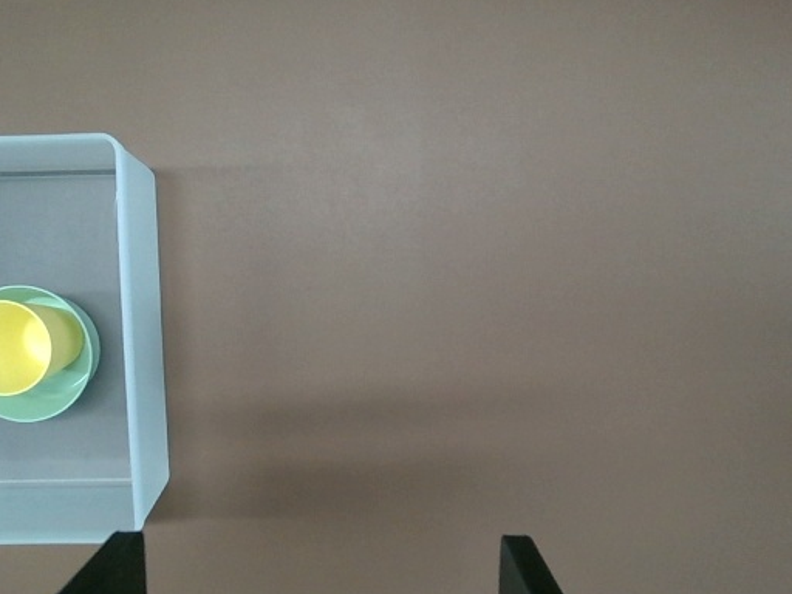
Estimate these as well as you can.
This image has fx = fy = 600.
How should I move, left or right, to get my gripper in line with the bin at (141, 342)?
My answer: left.

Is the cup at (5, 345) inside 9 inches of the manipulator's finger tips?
nope

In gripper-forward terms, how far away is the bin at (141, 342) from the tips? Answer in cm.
Around 33 centimetres forward.

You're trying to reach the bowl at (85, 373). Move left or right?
Looks like left.

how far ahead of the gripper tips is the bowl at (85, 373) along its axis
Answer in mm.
Approx. 365 millimetres.

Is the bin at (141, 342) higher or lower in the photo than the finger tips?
The bin at (141, 342) is higher in the photo.

